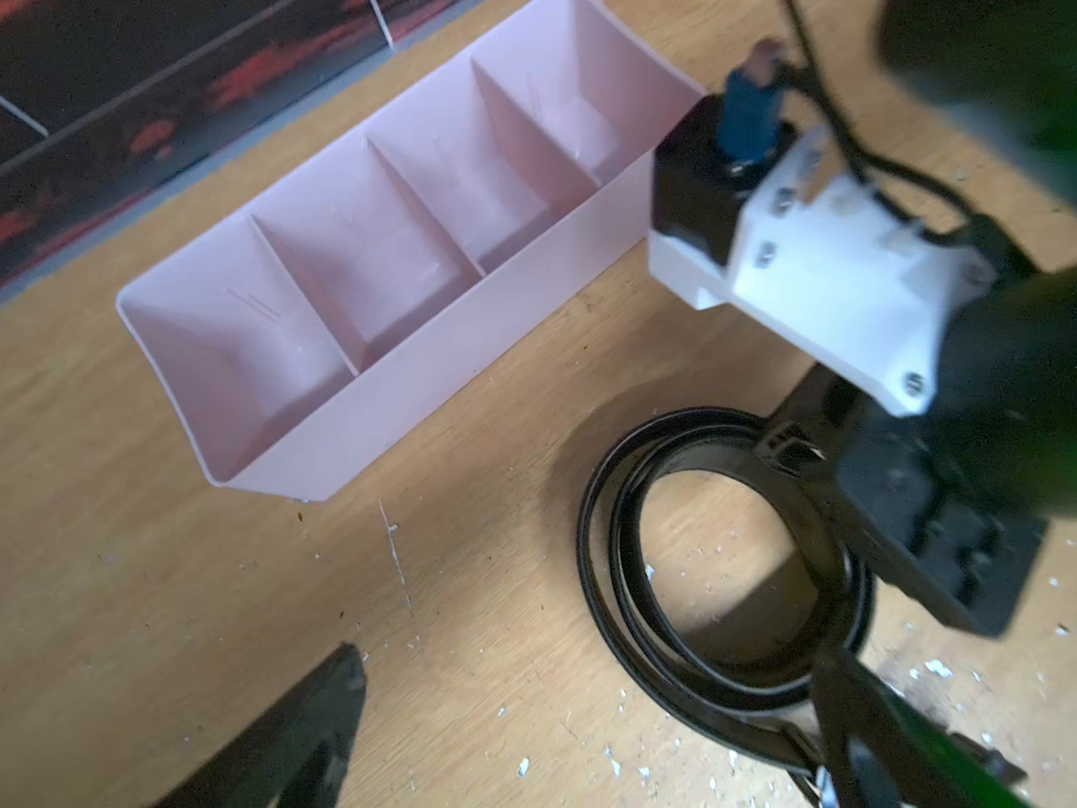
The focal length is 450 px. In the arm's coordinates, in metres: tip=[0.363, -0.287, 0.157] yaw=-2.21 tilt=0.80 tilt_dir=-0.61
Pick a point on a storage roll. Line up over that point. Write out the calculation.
Storage roll: at (629, 593)
Going straight down, the gripper lands at: (578, 604)
Offset right in the image ≈ 0.025 m
Offset up in the image ≈ 0.006 m
Image right, in the arm's axes = (cos(yaw), sin(yaw)) = (cos(-2.21), sin(-2.21)) = (-0.597, -0.803)
Image up, in the arm's axes = (-sin(yaw), cos(yaw)) = (0.803, -0.597)
Move = offset right × image right + offset up × image up = 0.025 × (-0.597, -0.803) + 0.006 × (0.803, -0.597) = (-0.010, -0.024) m
Goal = tip + move = (0.363, -0.287) + (-0.010, -0.024) = (0.353, -0.311) m
Distance to move = √((-0.010)² + (-0.024)²) = 0.026 m
Lined up already (within 0.02 m)? 0.026 ≥ 0.02, so no
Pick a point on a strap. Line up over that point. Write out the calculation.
Strap: at (653, 655)
Going straight down, the gripper lands at: (578, 604)
Offset right in the image ≈ 0.035 m
Offset up in the image ≈ -0.018 m
Image right, in the arm's axes = (cos(yaw), sin(yaw)) = (cos(-2.21), sin(-2.21)) = (-0.597, -0.803)
Image up, in the arm's axes = (-sin(yaw), cos(yaw)) = (0.803, -0.597)
Move = offset right × image right + offset up × image up = 0.035 × (-0.597, -0.803) + (-0.018) × (0.803, -0.597) = (-0.035, -0.017) m
Goal = tip + move = (0.363, -0.287) + (-0.035, -0.017) = (0.328, -0.304) m
Distance to move = √((-0.035)² + (-0.017)²) = 0.039 m
Lined up already (within 0.02 m)? 0.039 ≥ 0.02, so no
